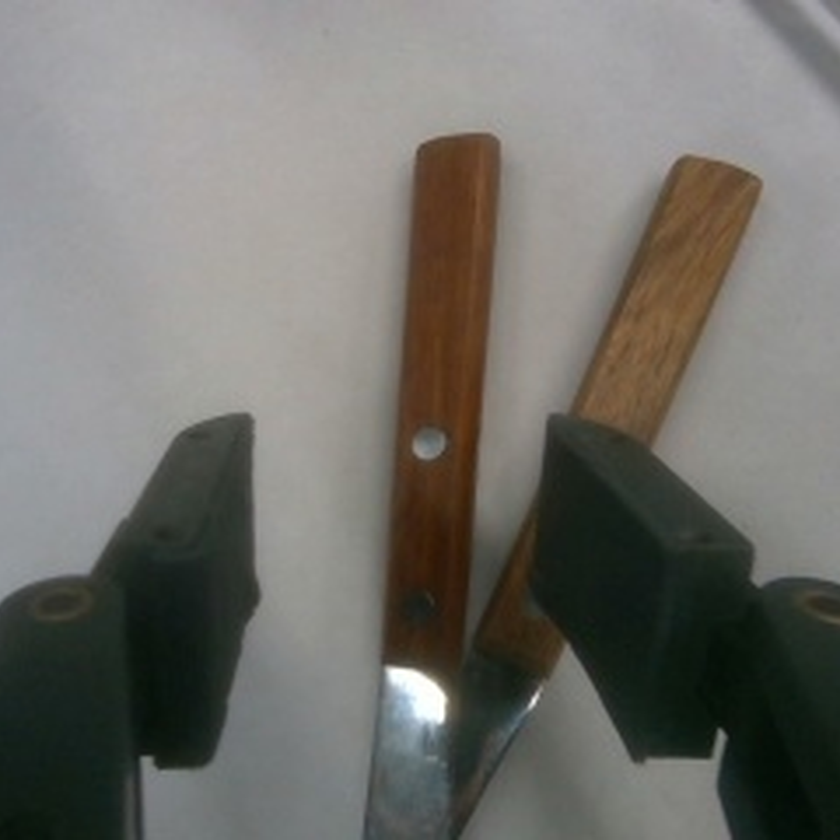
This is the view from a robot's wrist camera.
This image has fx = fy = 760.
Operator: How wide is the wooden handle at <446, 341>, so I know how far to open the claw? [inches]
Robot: 0.5 in.
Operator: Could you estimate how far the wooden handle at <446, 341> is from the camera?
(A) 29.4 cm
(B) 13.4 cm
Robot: (B)
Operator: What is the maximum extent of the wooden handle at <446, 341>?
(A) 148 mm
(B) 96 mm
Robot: (B)
